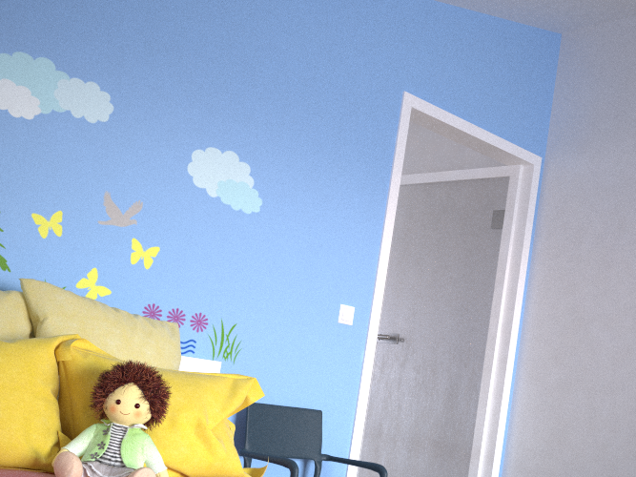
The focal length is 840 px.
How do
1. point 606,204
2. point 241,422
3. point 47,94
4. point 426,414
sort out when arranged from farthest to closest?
point 426,414, point 606,204, point 241,422, point 47,94

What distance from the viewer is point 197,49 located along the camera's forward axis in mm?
3212

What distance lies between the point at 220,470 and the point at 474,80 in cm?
252

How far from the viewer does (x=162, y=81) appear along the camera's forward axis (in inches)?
123

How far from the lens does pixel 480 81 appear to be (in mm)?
4185

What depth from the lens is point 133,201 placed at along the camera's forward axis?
9.93ft

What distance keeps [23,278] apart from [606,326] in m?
2.63

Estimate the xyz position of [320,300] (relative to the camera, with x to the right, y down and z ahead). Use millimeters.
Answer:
(12, 261, 3527)

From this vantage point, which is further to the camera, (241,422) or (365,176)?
(365,176)

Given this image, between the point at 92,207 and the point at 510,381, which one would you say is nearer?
the point at 92,207

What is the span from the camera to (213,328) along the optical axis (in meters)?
3.20

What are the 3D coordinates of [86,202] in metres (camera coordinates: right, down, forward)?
(-0.78, -0.12, 2.92)

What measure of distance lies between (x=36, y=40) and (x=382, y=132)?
4.97ft

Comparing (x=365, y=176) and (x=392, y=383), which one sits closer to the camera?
(x=365, y=176)

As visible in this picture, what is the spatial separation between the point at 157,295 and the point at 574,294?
2.15 meters

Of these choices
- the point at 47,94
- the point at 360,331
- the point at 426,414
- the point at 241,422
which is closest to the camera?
the point at 47,94

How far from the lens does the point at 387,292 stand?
4.98 m

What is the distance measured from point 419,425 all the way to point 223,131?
2.14 meters

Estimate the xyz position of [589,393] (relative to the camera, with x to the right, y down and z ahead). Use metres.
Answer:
(1.31, 0.74, 3.94)

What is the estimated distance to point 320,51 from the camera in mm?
3571

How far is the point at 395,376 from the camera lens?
4.78 meters

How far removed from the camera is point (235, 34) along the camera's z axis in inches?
131

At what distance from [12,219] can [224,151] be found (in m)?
0.84
